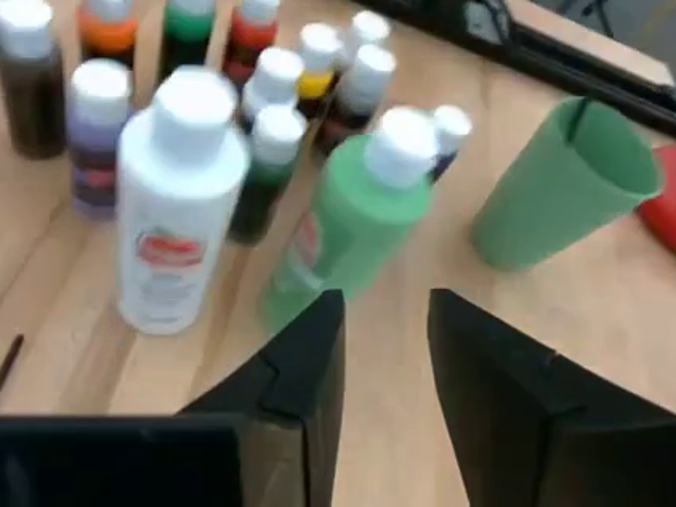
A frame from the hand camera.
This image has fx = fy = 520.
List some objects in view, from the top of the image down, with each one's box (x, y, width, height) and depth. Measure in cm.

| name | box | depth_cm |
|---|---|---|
| small paint bottle | [333, 10, 58, 75] | 35.6 |
| small paint bottle | [296, 22, 45, 102] | 32.7 |
| small paint bottle | [314, 45, 82, 112] | 35.0 |
| small paint bottle | [237, 47, 67, 88] | 29.7 |
| small paint bottle | [67, 59, 66, 161] | 24.8 |
| white paint bottle | [117, 66, 131, 269] | 18.7 |
| green plastic cup | [471, 98, 192, 172] | 32.2 |
| small paint bottle | [431, 104, 42, 79] | 32.8 |
| small paint bottle | [229, 104, 77, 140] | 27.1 |
| green paint bottle | [261, 107, 176, 225] | 21.6 |

